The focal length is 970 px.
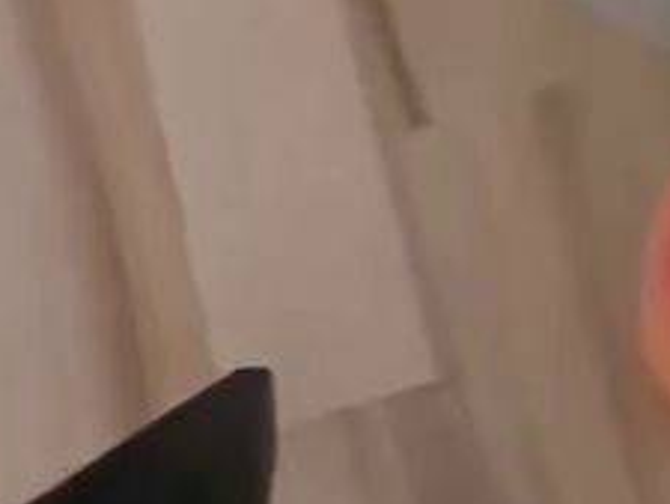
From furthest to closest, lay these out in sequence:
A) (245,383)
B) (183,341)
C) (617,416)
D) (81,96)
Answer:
(81,96) → (183,341) → (617,416) → (245,383)

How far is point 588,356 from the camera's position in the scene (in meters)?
0.18

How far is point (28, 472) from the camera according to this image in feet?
0.63

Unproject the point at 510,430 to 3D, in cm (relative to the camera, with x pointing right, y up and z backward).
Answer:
(3.3, -3.3, -17.7)

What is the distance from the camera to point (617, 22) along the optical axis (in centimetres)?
19.8

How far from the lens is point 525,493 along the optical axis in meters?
0.17

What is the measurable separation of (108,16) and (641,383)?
0.14m

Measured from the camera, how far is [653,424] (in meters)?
0.17

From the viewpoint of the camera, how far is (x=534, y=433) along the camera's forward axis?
176mm

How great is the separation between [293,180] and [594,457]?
0.08m

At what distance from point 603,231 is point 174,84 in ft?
0.32

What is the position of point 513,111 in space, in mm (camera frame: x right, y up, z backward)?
(37, 29, -196)

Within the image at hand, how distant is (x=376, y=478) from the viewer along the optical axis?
0.18m

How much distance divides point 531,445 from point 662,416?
0.03m

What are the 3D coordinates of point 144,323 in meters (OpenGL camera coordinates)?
(-0.037, -0.014, -0.197)

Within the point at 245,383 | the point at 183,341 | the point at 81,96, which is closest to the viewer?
the point at 245,383

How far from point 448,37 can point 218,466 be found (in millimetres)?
140

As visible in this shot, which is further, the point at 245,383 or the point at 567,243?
the point at 567,243

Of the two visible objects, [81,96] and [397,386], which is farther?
[81,96]

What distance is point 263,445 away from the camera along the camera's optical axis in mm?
100

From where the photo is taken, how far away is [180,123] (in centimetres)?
20.9

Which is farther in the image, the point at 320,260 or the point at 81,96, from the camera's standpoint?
the point at 81,96

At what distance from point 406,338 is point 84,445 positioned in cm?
6.5
